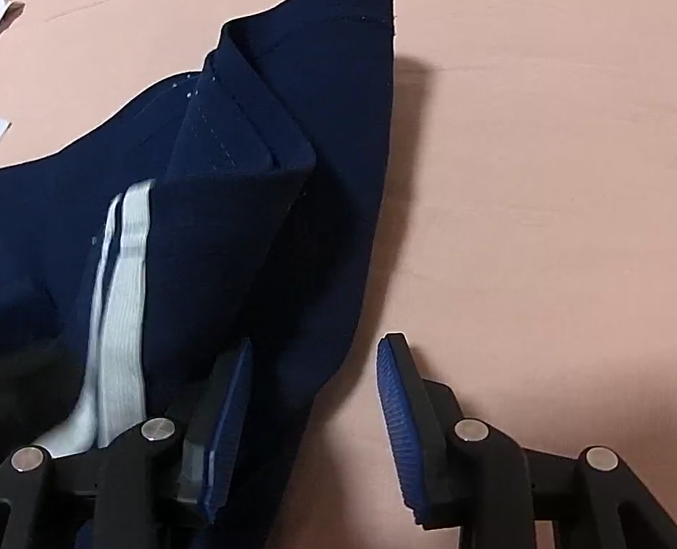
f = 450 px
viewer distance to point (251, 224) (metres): 0.110
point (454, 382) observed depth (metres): 0.141
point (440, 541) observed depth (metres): 0.124
